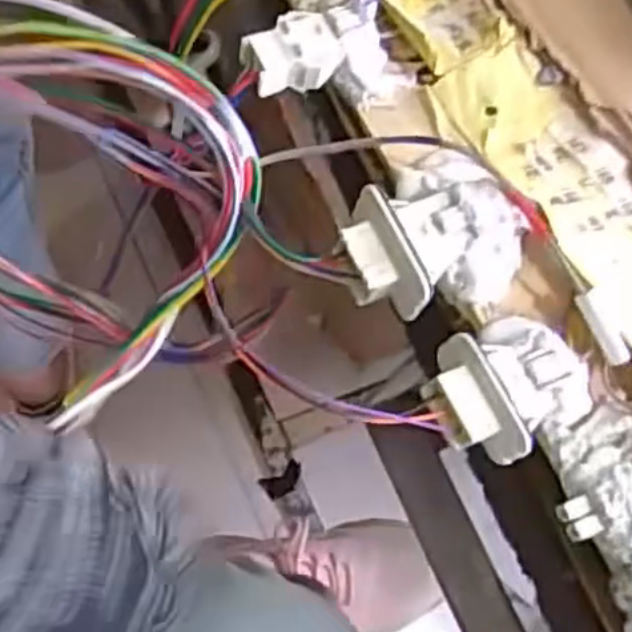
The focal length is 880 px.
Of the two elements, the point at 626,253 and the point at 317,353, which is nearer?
the point at 626,253

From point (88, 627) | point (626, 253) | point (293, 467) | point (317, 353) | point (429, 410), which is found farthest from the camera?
point (317, 353)

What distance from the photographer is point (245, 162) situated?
0.289m

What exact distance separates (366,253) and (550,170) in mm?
81

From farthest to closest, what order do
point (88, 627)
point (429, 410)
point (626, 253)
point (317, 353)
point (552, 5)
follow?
point (317, 353) > point (552, 5) > point (626, 253) > point (429, 410) > point (88, 627)

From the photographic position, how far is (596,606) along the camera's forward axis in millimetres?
301

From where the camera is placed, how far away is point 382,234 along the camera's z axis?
0.291 m

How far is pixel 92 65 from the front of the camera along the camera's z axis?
0.267 meters

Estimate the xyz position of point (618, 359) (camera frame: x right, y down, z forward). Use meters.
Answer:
(0.095, 0.014, 0.299)

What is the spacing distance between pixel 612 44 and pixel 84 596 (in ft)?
0.884

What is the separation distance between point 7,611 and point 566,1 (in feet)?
0.956

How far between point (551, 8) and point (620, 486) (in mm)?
180

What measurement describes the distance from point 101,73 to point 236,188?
2.19 inches

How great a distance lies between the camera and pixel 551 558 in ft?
1.036

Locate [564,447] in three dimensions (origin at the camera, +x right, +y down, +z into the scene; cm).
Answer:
(7.7, 4.2, 29.4)

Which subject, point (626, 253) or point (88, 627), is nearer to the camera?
point (88, 627)

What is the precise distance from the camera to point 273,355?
46.26 inches

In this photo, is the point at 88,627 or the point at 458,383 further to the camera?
the point at 458,383

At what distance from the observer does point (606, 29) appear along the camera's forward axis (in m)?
0.348

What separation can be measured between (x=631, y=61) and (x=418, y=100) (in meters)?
0.079

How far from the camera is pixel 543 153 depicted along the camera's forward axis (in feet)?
1.076

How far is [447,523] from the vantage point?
479 mm

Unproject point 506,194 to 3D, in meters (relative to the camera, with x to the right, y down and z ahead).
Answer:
(0.061, -0.040, 0.302)
